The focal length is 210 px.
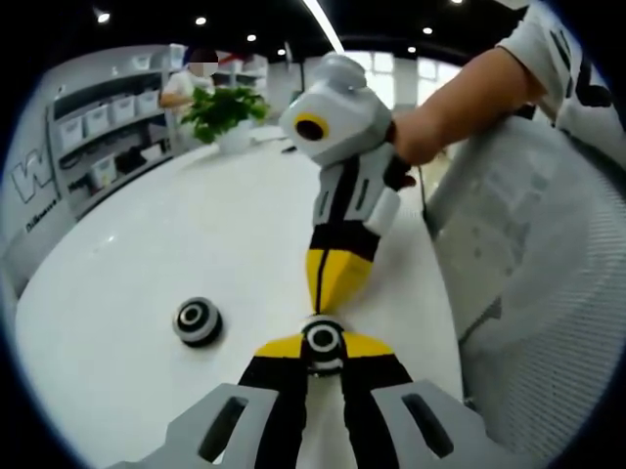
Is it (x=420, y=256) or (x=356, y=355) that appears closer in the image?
(x=356, y=355)

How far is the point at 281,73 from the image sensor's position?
3.60 m

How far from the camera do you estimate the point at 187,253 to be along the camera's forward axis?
22.7 centimetres

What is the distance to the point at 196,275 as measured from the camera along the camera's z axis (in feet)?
0.64

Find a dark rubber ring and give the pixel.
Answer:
(323, 359)

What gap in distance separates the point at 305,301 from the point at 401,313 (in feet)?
0.27

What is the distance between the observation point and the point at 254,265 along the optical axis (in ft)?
0.68

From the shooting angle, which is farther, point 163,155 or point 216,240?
point 163,155

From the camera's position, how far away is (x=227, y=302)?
16.9cm

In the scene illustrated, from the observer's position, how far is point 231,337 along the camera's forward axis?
140 millimetres

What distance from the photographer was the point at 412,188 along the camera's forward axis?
0.35 meters

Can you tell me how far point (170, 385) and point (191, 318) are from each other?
6.2 centimetres

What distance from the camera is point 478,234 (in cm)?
18.4

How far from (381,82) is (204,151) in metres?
4.30

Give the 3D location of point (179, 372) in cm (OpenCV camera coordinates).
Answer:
(-10.6, 10.3, 10.8)

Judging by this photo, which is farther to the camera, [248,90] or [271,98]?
[271,98]

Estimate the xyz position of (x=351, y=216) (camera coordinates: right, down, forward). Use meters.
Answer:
(0.023, -0.016, 0.141)

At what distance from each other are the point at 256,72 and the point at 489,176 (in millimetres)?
4530
